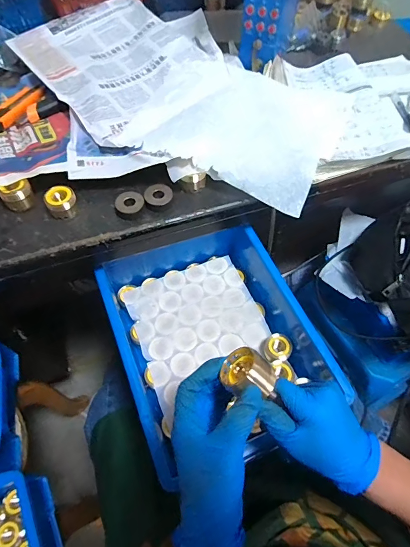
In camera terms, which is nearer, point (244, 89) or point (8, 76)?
point (244, 89)

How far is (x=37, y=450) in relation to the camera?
3.328 feet

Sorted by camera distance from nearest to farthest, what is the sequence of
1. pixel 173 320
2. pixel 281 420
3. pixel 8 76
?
pixel 281 420 → pixel 173 320 → pixel 8 76

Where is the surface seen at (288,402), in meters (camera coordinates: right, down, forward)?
(0.075, 0.115, 0.306)

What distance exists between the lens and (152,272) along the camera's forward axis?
625 millimetres

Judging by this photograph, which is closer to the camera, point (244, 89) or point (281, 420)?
point (281, 420)

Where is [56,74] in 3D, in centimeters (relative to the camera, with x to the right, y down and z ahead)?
(-24.1, -32.3, 55.6)

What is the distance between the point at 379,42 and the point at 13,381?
3.483ft

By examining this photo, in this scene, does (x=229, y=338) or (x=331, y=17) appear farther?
(x=331, y=17)

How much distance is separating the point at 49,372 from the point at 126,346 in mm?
569

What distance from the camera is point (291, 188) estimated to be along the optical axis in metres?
0.509

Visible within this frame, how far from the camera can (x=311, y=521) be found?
1.413 feet

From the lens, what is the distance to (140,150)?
0.480 metres

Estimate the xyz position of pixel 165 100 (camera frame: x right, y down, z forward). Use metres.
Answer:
(-0.062, -0.267, 0.529)

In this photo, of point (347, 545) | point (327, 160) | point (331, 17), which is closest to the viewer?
point (347, 545)

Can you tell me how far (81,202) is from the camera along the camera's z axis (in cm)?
49.2

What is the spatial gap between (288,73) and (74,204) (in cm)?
45.5

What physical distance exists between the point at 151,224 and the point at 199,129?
154 mm

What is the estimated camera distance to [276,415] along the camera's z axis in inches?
11.85

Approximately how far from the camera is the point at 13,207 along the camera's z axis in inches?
18.80

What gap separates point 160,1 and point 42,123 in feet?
1.409

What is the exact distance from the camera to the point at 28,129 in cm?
53.2

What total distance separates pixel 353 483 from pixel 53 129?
593mm
